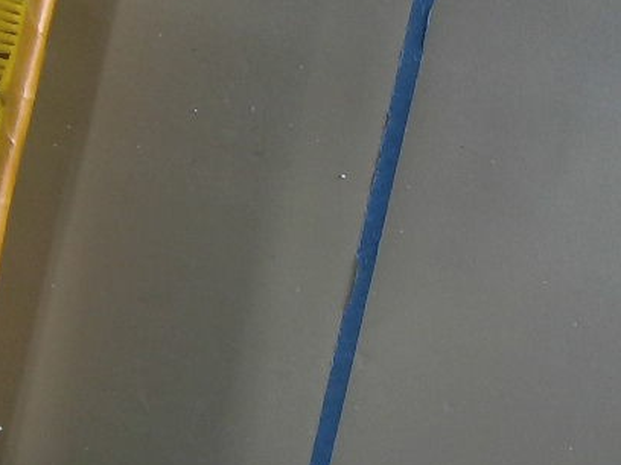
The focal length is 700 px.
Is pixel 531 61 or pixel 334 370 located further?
pixel 334 370

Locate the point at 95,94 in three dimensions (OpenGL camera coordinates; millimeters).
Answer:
(-101, 66, -342)

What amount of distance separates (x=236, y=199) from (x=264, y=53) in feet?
0.234

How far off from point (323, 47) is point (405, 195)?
0.081 m

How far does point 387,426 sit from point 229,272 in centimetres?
11.0

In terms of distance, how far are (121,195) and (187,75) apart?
0.218 ft

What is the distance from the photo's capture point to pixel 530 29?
1.060 ft

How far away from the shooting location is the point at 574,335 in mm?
341

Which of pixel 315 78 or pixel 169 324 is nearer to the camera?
pixel 315 78

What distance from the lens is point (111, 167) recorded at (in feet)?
1.140

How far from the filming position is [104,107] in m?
0.343

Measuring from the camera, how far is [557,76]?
0.325 metres

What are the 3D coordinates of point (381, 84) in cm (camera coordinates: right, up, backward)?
(3.4, 7.1, -33.2)

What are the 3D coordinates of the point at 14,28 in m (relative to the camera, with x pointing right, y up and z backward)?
(-0.137, 0.096, -0.338)

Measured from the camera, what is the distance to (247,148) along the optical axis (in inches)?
13.44

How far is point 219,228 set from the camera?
348mm

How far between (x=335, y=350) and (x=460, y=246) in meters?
0.080

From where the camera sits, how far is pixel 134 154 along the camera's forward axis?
13.61 inches

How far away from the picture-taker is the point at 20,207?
0.354 meters
